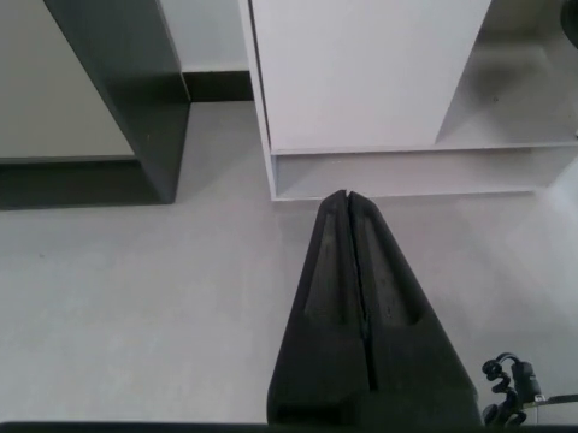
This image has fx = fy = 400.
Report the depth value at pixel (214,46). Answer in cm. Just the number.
68.9

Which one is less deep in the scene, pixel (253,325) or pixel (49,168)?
pixel (253,325)

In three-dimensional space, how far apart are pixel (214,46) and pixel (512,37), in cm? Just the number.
49.4

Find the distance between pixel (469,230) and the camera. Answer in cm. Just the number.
60.8

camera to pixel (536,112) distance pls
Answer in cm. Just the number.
54.6

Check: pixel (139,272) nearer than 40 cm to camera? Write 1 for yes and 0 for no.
0

